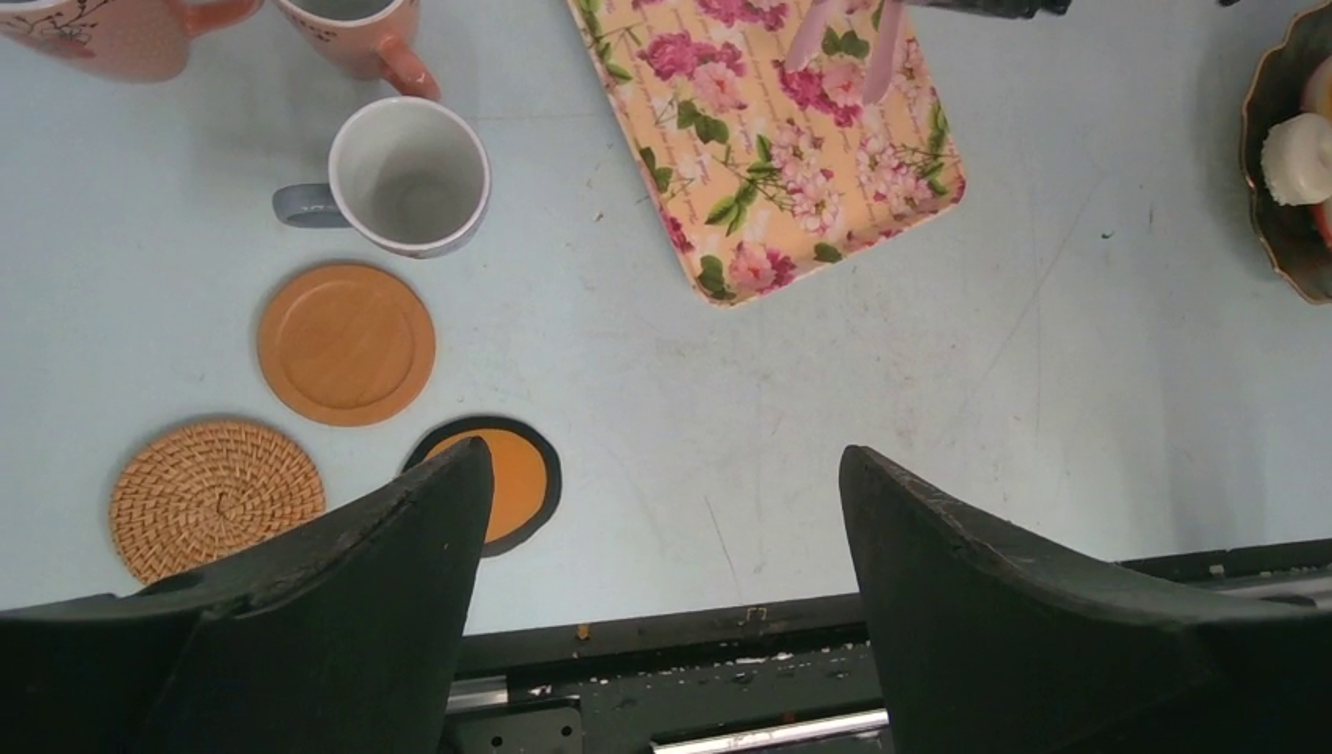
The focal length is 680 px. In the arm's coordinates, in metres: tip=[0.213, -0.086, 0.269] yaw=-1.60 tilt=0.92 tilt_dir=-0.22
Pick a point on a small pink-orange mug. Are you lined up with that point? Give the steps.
Small pink-orange mug: at (118, 38)
Going straight down, the gripper lands at: (555, 413)
Gap right in the image: about -0.194 m
Gap up in the image: about 0.165 m
Image right, in the arm's axes = (cos(yaw), sin(yaw)) = (cos(-1.60), sin(-1.60)) = (-0.029, -1.000)
Image up, in the arm's axes = (-sin(yaw), cos(yaw)) = (1.000, -0.029)
Move = gap right * image right + gap up * image up = -0.194 * (-0.029, -1.000) + 0.165 * (1.000, -0.029) = (0.171, 0.189) m
Target = tip + move = (0.213, -0.086) + (0.171, 0.189) = (0.384, 0.103) m
Length of the move = sqrt(0.171^2 + 0.189^2) = 0.255 m
Lined up (within 0.02 m)? 0.255 >= 0.02, so no
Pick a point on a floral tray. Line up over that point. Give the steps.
Floral tray: at (792, 173)
Going straight down, the gripper lands at: (555, 413)
Gap right in the image: about 0.151 m
Gap up in the image: about 0.154 m
Image right, in the arm's axes = (cos(yaw), sin(yaw)) = (cos(-1.60), sin(-1.60)) = (-0.029, -1.000)
Image up, in the arm's axes = (-sin(yaw), cos(yaw)) = (1.000, -0.029)
Move = gap right * image right + gap up * image up = 0.151 * (-0.029, -1.000) + 0.154 * (1.000, -0.029) = (0.150, -0.155) m
Target = tip + move = (0.213, -0.086) + (0.150, -0.155) = (0.363, -0.241) m
Length of the move = sqrt(0.150^2 + (-0.155)^2) = 0.216 m
Lined up to begin with (within 0.02 m)? 0.216 >= 0.02, so no
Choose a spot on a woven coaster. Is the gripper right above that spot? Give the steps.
Woven coaster: at (219, 486)
Going straight down, the gripper lands at: (555, 413)
Gap right in the image: about -0.177 m
Gap up in the image: about -0.037 m
Image right, in the arm's axes = (cos(yaw), sin(yaw)) = (cos(-1.60), sin(-1.60)) = (-0.029, -1.000)
Image up, in the arm's axes = (-sin(yaw), cos(yaw)) = (1.000, -0.029)
Move = gap right * image right + gap up * image up = -0.177 * (-0.029, -1.000) + (-0.037) * (1.000, -0.029) = (-0.032, 0.178) m
Target = tip + move = (0.213, -0.086) + (-0.032, 0.178) = (0.181, 0.092) m
Length of the move = sqrt((-0.032)^2 + 0.178^2) = 0.181 m
Lined up (within 0.02 m)? 0.181 >= 0.02, so no
